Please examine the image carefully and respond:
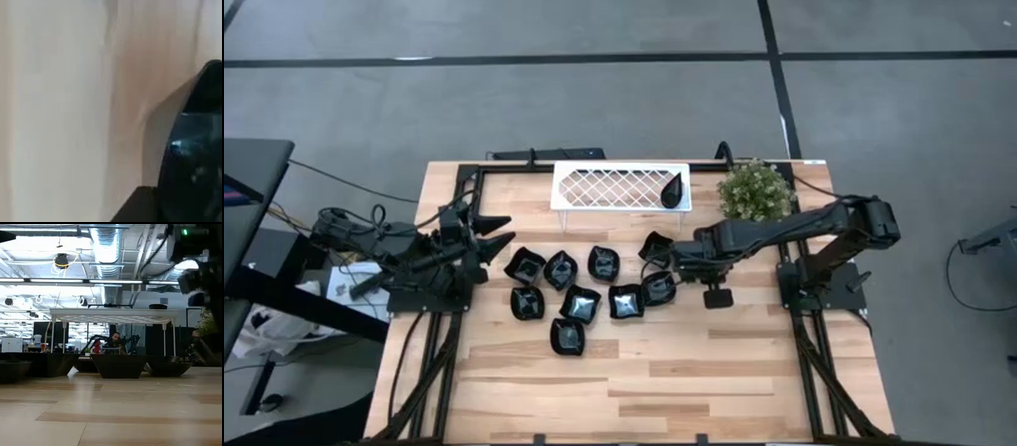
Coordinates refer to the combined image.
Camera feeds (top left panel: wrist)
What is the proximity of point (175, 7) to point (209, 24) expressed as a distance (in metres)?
0.017

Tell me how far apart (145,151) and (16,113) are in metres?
0.063

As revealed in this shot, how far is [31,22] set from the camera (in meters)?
0.164

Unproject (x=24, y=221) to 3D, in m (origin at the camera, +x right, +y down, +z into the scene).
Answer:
(-0.044, 0.056, 0.193)

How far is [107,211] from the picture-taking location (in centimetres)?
19.3

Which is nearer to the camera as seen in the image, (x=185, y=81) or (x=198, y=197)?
(x=198, y=197)

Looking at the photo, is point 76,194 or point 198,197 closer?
point 198,197

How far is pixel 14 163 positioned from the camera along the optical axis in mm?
183

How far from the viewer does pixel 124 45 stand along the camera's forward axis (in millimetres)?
169

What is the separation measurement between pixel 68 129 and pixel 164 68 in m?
0.052

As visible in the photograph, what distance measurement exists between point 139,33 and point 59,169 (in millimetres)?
73

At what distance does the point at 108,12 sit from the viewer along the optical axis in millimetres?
164

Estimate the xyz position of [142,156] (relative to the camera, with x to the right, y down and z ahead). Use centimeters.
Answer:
(1.5, 2.2, 18.5)

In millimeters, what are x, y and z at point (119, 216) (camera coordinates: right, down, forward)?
(2, 23, 84)

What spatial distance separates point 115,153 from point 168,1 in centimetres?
7.2

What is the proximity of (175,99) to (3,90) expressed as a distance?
0.077m

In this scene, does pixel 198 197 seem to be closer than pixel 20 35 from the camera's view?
Yes

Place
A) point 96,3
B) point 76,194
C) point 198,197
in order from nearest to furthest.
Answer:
point 198,197
point 96,3
point 76,194

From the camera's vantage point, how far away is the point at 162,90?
0.577 ft

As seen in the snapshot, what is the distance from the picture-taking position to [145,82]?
175 millimetres

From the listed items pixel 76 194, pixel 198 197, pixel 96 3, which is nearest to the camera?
pixel 198 197

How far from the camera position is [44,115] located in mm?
177

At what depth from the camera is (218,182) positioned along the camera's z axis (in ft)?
0.404
